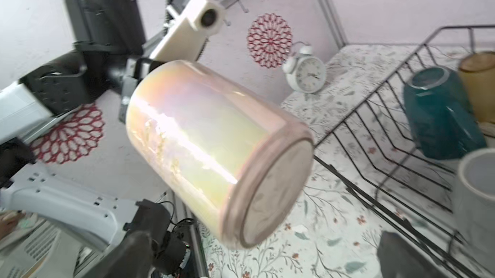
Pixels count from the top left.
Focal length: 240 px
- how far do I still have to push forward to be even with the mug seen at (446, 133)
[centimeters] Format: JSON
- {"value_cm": 22.5}
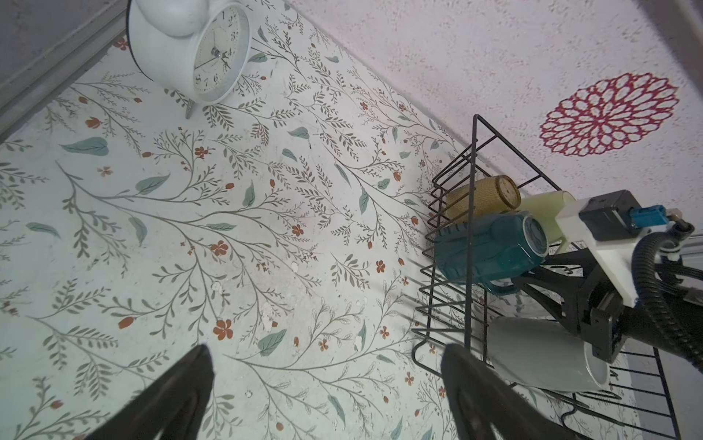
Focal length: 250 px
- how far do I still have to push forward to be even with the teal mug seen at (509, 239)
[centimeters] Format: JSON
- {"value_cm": 17.1}
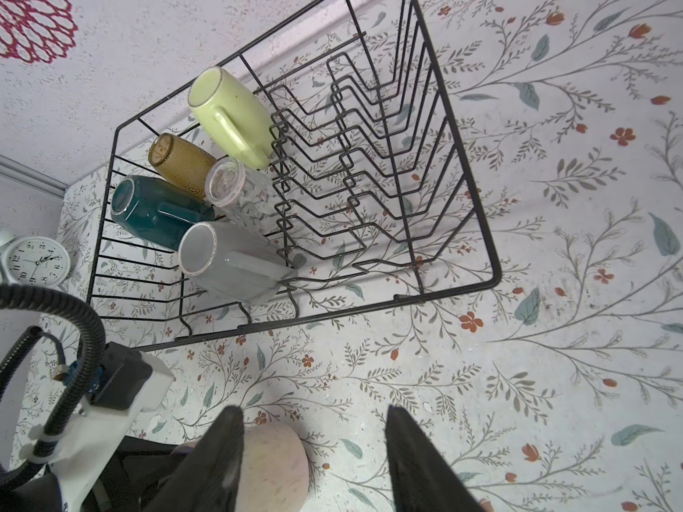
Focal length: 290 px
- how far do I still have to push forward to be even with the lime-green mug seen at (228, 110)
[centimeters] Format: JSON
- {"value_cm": 33.2}
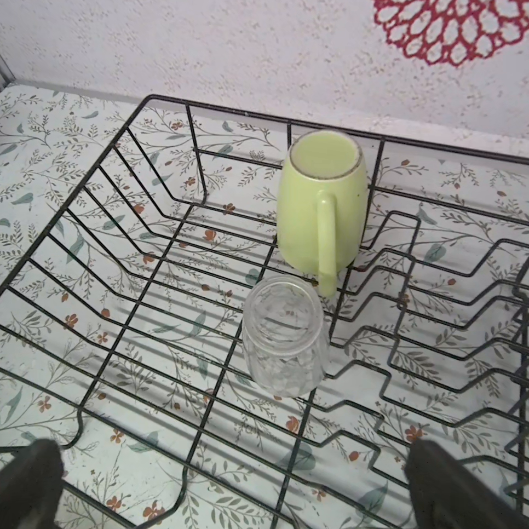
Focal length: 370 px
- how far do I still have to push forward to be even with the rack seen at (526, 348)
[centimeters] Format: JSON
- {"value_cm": 19.0}
